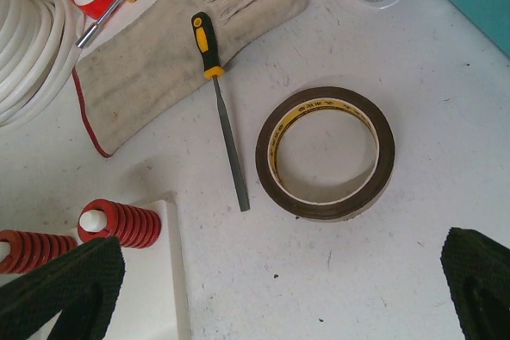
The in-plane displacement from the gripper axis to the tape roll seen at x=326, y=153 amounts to 3.7 centimeters right and 5.7 centimeters down.
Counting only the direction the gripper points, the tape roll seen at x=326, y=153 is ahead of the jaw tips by 15.4 centimeters.
